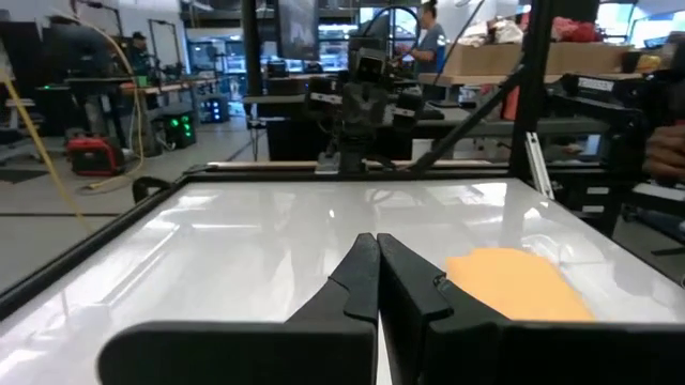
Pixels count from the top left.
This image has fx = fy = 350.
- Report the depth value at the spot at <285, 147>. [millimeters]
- 1575mm
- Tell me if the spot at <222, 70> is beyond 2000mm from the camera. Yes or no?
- yes
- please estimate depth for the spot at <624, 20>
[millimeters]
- 3413mm
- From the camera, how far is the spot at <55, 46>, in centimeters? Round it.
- 338cm
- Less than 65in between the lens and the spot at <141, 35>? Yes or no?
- no
